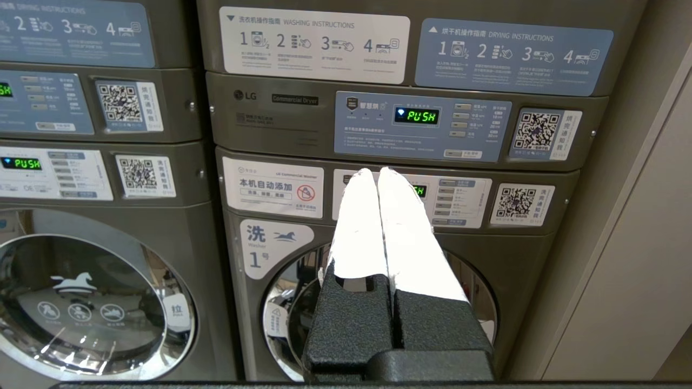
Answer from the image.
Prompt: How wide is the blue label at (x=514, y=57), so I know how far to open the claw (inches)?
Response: I'd say 3.8 in.

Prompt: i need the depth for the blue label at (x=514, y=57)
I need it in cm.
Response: It's roughly 52.4 cm from the lens.

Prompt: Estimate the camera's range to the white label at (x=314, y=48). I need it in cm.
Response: The white label at (x=314, y=48) sits about 53.0 cm away.

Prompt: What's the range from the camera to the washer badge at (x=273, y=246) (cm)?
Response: The washer badge at (x=273, y=246) sits about 71.2 cm away.

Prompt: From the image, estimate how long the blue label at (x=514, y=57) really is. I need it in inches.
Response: I'd say 11.2 in.

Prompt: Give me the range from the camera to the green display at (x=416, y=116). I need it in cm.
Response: Roughly 56.8 cm from the viewpoint.

